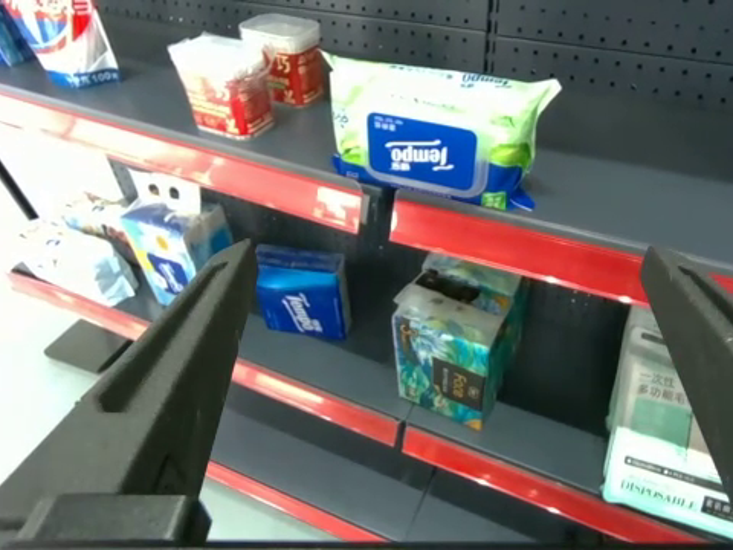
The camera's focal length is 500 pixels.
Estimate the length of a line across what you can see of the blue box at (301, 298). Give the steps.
Physical span ≈ 13.2 cm
Endpoints: (297, 332), (308, 251)
Apparent span = √((308 - 297)² + (332 - 251)²) = 82 px
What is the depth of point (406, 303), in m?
0.615
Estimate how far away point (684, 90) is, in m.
0.562
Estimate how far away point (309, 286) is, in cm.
72.2
